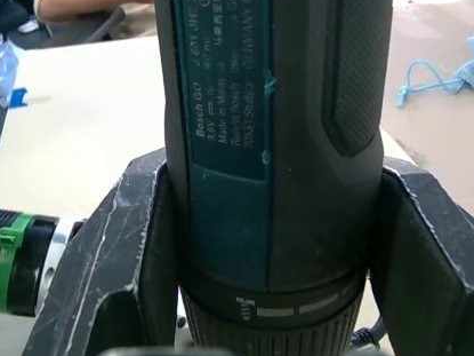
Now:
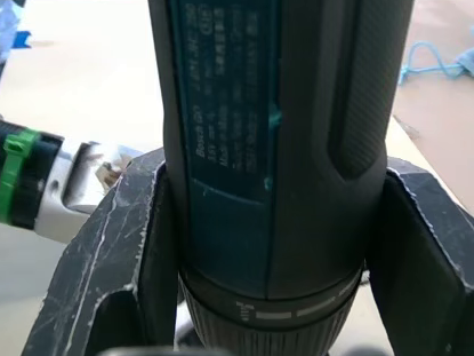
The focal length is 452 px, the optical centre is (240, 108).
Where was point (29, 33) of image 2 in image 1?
[25, 90]
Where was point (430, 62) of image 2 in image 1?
[429, 79]
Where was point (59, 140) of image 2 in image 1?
[53, 222]
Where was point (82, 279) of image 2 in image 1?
on the gripper
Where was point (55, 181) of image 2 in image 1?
[50, 268]
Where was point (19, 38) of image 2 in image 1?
[16, 96]
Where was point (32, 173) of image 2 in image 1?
[27, 263]
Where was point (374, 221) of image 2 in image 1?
on the gripper
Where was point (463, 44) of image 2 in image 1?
[461, 56]
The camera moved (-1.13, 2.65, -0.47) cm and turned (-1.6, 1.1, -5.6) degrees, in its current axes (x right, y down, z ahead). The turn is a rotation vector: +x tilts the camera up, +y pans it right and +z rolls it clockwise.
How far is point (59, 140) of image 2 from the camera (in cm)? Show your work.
Same point in image 1: (53, 222)
Lens distortion: small
Without the rotation = (53, 222) rotated by (1.6, -1.1, 5.6) degrees = (34, 190)
Shift in y = 190 - 140 = 50 px
Pixels from centre = 190 - 108 = 82 px
Depth = (focal length * move down - pixels from centre * move ahead) / shift = (452 * 2.65 - 82 * (-0.47)) / 50 = (1197.8 - (-38.54)) / 50 = 1236.34 / 50 = 24.7 cm
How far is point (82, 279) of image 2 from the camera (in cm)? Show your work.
Same point in image 1: it moves with the camera, so can't triangulate
Depth by eye: about 5.9 cm
